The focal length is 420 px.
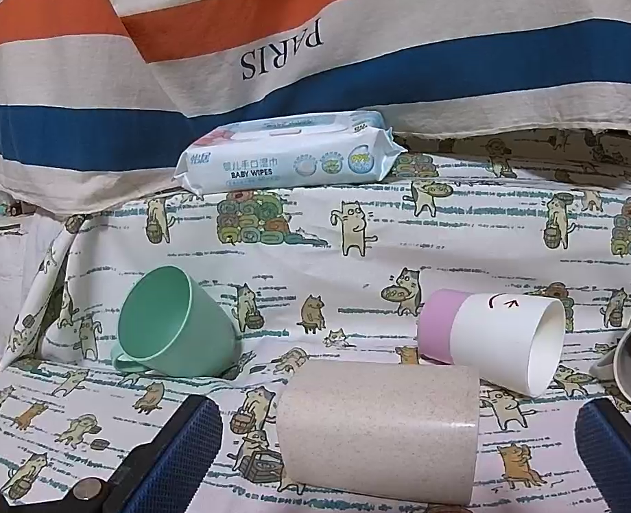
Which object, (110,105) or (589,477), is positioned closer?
(589,477)

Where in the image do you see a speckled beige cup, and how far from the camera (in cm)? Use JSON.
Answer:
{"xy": [378, 440], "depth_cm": 19.0}

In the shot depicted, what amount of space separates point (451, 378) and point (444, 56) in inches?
13.01

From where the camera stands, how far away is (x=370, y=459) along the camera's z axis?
193mm

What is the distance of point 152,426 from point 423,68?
1.359 feet

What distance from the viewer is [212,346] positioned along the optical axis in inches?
14.42

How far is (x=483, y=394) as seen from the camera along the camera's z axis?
0.297 m

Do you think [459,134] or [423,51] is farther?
[459,134]

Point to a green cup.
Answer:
(172, 324)

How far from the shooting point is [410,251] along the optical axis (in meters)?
0.381

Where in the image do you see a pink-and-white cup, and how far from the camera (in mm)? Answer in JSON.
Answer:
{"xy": [491, 341], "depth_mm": 282}

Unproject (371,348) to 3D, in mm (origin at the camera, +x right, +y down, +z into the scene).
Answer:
(51, 85, 385)

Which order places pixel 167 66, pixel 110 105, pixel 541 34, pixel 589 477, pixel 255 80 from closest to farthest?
pixel 589 477 < pixel 541 34 < pixel 110 105 < pixel 167 66 < pixel 255 80

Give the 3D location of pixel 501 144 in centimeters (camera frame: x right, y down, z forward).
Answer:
(23.6, -14.9, 49.6)

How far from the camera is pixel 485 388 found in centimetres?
30.3

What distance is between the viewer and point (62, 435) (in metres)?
0.271

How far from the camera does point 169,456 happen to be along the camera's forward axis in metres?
0.084

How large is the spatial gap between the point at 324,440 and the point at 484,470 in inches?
4.10

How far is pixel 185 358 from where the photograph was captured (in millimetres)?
341

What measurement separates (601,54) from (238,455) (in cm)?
44.8
